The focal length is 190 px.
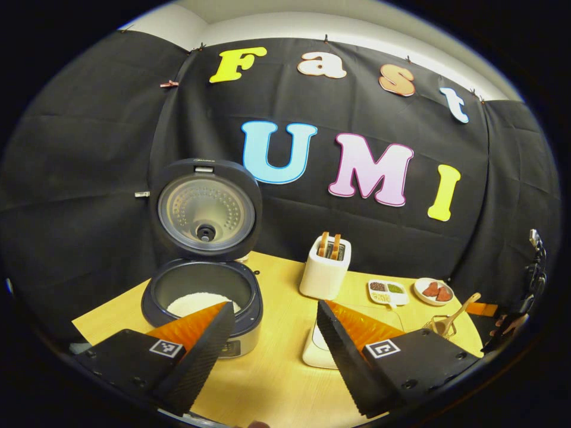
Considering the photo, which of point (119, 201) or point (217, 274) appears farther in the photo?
point (119, 201)

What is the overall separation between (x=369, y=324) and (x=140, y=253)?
106.8cm

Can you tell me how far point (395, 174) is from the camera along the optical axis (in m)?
0.680

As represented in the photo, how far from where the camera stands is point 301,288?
21.81 inches

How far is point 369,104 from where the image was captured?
64.1 centimetres

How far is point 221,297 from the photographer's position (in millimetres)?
403

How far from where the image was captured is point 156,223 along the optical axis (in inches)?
13.47

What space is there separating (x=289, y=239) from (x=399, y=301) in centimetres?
52.6

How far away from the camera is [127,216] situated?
2.241 feet

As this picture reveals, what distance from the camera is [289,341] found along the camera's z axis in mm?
353

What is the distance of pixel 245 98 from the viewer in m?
0.721

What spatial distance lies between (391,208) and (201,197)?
708mm

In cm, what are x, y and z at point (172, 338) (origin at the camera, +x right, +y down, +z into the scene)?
(-6.3, 8.0, 7.1)

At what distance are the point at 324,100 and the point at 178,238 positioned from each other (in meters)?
0.804

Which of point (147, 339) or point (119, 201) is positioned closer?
point (147, 339)

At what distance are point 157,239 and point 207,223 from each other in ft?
2.230

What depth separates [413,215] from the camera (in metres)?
0.694

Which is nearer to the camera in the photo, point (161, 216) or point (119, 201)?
point (161, 216)

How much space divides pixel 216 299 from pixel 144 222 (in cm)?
71.8

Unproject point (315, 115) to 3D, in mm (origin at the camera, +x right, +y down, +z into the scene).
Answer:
(133, -475, 698)

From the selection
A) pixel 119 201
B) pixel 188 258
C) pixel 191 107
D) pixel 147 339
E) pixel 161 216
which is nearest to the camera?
pixel 147 339

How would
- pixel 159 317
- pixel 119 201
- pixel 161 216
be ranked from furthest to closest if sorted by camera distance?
pixel 119 201, pixel 161 216, pixel 159 317

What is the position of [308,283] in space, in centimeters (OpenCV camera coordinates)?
(7.1, 23.6, 53.1)
